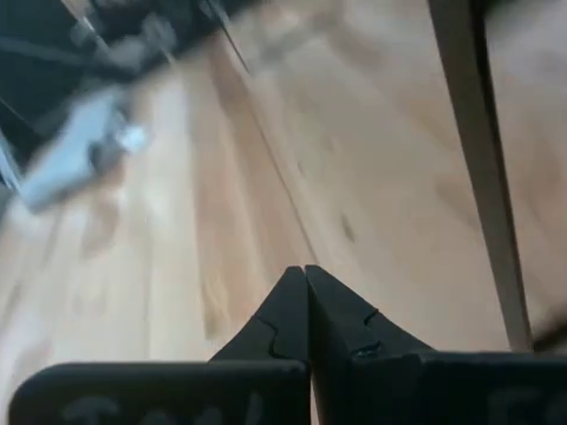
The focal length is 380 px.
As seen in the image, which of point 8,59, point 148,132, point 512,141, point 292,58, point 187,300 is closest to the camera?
point 512,141

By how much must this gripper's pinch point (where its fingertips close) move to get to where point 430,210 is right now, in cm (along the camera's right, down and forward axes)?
(7.4, -2.0, 10.0)

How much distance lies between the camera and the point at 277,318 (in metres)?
0.072

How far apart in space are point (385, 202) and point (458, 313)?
0.078 m

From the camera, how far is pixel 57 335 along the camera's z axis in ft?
0.937

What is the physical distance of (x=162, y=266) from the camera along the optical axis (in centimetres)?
28.3

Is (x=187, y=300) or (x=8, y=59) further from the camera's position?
(x=8, y=59)

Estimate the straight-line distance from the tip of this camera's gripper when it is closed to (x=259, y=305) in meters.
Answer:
0.117

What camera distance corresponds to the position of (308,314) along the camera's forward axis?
0.083m

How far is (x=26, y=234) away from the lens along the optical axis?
442 mm

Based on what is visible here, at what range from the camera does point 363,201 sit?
9.25 inches

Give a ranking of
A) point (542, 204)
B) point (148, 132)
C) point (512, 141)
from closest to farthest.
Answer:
point (542, 204), point (512, 141), point (148, 132)

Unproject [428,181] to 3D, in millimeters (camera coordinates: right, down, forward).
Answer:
(82, -18, 223)

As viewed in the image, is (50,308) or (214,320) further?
(50,308)

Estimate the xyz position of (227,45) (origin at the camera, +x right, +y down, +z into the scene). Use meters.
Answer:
(-0.081, -0.238, 0.539)

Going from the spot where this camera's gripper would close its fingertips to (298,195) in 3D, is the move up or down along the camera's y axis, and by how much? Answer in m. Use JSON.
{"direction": "up", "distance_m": 0.031}

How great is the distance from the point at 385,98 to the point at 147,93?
408mm

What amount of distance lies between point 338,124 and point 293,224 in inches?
3.77

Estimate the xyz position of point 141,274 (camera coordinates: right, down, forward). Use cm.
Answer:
(-11.0, 4.8, 28.9)

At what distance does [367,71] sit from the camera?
326 mm

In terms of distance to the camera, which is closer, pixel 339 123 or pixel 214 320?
pixel 214 320

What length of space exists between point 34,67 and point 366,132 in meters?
0.614

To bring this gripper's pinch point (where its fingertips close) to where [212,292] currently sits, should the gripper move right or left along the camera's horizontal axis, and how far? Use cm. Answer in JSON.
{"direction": "left", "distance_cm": 5.0}

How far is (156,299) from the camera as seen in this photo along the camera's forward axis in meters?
0.262

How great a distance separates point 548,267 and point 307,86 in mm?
253

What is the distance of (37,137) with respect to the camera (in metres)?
0.659
